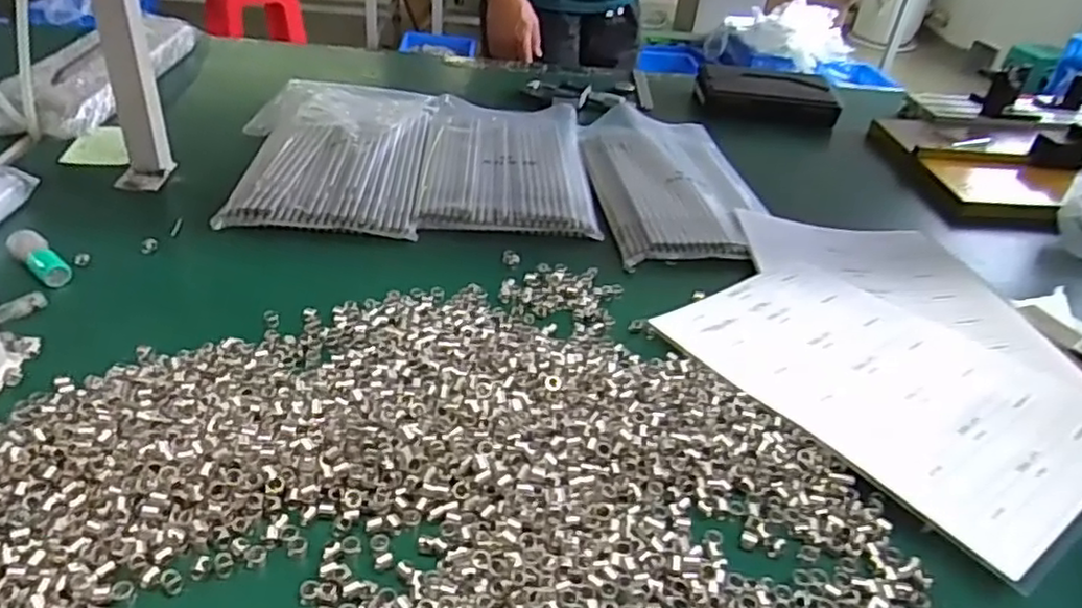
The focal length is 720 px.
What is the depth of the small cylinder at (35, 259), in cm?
57.9
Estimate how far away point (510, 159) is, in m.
0.830
